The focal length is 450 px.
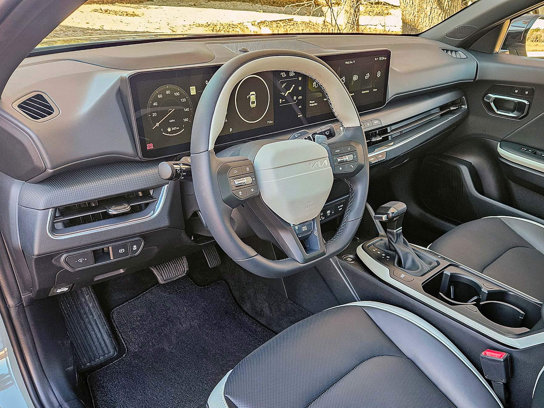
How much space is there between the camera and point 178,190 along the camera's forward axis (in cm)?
126

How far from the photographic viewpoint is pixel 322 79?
44.8 inches

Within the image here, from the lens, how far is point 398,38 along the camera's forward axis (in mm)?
2095

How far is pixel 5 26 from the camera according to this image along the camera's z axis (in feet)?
2.18

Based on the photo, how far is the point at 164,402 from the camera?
5.25 ft

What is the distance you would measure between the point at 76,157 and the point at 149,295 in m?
1.04

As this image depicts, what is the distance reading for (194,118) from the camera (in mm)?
973

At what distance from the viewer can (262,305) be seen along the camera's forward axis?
195 centimetres

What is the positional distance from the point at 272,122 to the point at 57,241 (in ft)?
2.17

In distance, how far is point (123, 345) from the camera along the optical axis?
179cm

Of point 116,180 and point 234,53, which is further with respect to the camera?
point 234,53

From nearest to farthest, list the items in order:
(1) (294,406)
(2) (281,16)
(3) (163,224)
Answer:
(1) (294,406)
(3) (163,224)
(2) (281,16)

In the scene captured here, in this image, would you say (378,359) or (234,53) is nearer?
(378,359)

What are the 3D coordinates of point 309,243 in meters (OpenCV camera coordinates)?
(0.10, 0.10, 1.15)

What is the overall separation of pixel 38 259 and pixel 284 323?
103 centimetres

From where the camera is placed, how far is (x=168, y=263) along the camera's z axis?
196 centimetres

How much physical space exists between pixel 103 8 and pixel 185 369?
1264 millimetres

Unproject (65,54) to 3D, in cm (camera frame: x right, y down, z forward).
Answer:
(-58, -42, 128)

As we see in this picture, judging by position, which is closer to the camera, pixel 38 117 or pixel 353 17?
pixel 38 117

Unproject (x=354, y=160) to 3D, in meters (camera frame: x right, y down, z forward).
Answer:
(0.21, -0.11, 1.17)

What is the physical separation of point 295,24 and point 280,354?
1.34 m

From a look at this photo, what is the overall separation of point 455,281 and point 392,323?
360 mm

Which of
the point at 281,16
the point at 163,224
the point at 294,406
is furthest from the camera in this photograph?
the point at 281,16
